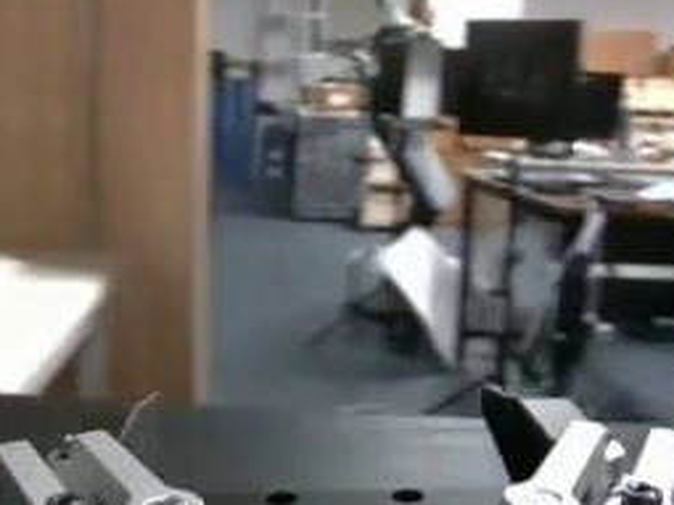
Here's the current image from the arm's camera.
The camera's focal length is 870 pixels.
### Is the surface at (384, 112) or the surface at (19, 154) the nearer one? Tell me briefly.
the surface at (19, 154)

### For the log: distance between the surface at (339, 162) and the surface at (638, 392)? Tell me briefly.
About 3.81 metres.

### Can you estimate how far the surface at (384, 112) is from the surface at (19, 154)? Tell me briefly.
About 2.00 metres apart.

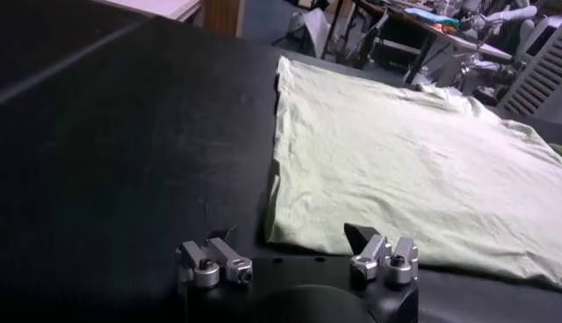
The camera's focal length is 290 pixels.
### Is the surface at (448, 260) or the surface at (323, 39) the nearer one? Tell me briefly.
the surface at (448, 260)

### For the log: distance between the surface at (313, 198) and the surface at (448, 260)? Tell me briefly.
About 0.13 metres.

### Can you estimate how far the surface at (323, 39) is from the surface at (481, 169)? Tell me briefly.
About 3.25 metres apart.

